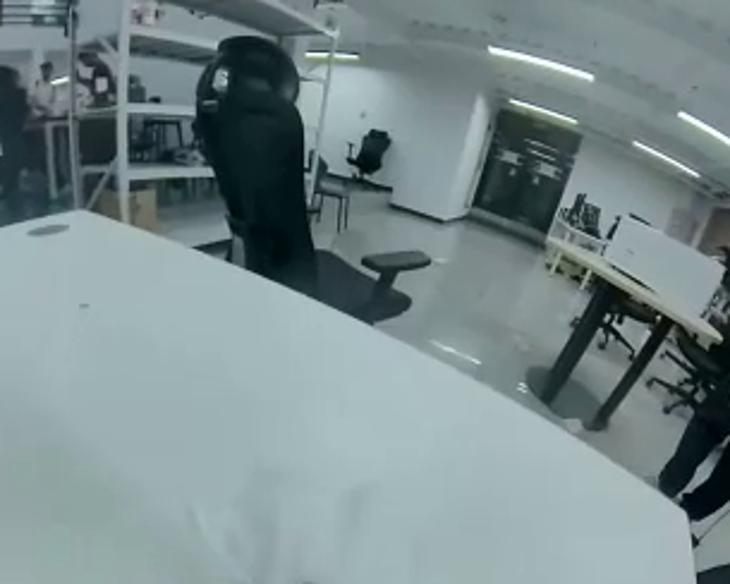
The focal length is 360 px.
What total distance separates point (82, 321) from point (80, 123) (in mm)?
2592

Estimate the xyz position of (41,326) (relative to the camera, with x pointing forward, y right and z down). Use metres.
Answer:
(0.193, -0.221, 0.008)

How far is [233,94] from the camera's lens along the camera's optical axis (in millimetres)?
786

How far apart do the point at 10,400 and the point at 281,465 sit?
15.2cm

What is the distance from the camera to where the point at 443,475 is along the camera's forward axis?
16.5 centimetres

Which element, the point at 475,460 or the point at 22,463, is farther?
the point at 475,460

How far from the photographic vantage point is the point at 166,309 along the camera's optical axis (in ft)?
0.81

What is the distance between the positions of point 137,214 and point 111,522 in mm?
2245

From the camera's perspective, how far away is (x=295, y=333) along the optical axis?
25.6 cm

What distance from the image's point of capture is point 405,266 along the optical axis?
1.07m

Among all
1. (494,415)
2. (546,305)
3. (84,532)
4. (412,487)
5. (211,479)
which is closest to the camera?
(84,532)

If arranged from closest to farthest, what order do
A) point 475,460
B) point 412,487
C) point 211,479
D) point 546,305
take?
point 211,479 < point 412,487 < point 475,460 < point 546,305

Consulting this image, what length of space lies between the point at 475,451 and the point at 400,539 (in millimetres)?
81

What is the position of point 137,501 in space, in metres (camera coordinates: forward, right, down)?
(0.104, -0.087, 0.077)

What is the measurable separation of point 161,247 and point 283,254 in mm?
574

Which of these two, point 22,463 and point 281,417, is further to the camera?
point 281,417

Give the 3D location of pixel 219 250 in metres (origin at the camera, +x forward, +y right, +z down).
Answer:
(2.726, -1.097, -0.365)

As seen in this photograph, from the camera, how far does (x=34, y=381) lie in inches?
5.69

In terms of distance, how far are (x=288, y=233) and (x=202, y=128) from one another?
1.287ft

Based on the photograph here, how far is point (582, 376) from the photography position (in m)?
2.34

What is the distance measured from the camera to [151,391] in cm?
16.4

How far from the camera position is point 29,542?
0.07 m
